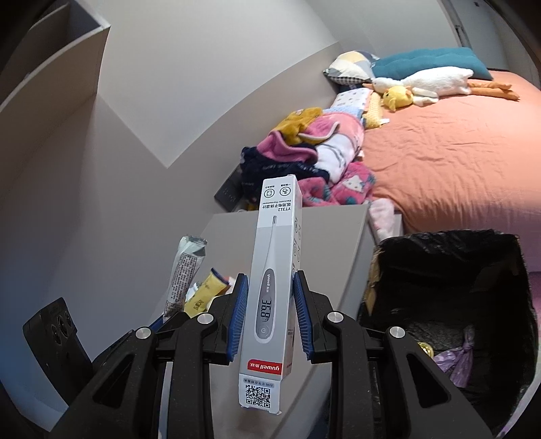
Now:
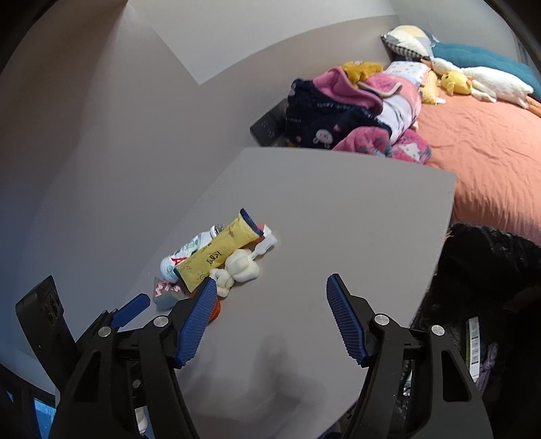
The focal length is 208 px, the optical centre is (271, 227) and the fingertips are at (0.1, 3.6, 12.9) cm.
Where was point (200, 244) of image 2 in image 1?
[187, 296]
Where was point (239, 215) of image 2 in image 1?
[211, 272]
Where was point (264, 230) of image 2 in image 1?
[230, 280]
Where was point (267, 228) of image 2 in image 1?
[232, 279]
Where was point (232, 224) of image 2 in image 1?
[207, 280]
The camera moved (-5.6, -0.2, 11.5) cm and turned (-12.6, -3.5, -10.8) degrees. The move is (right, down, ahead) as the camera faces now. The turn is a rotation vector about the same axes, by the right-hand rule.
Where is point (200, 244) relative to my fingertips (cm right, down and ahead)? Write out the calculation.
In image 1: (187, 296)
Lens distortion: too large to triangulate
Estimated depth ≈ 30.9 cm
Right of the camera ≈ -11.0 cm
Down from the camera ≈ 2.7 cm
Offset = (right, down, depth) - fingertips = (-11.0, 2.7, 30.9) - (0.1, 3.6, 12.9) = (-11.1, -0.9, 18.0) cm
Would closing now pinch that exact spot? no
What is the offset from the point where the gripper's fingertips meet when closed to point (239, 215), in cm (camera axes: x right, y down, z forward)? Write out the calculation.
In image 1: (211, 272)
Lens distortion: too large to triangulate
Estimated depth ≈ 28.5 cm
Right of the camera = (x - centre x) · depth / focal length = (239 - 271) · 28.5 / 208 = -4.4 cm
Down from the camera = (y - centre y) · depth / focal length = (215 - 227) · 28.5 / 208 = -1.6 cm
Offset = (right, down, depth) - fingertips = (-4.4, -1.6, 28.5) - (0.1, 3.6, 12.9) = (-4.5, -5.2, 15.6) cm
Would closing now pinch that exact spot? no
